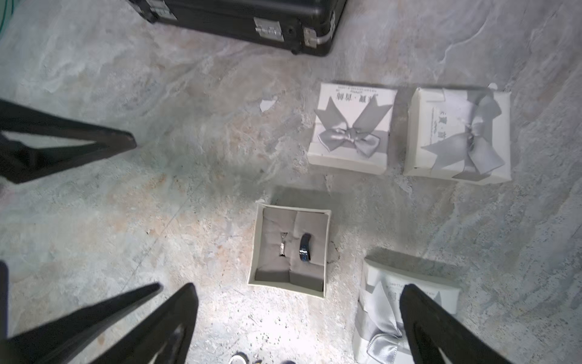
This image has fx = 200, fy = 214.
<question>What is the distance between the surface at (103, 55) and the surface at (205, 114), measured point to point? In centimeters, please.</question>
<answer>23.1 cm</answer>
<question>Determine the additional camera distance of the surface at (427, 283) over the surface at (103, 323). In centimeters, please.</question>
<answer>8.0 cm</answer>
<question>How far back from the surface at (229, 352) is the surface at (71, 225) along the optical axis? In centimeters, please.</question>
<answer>6.4 cm</answer>
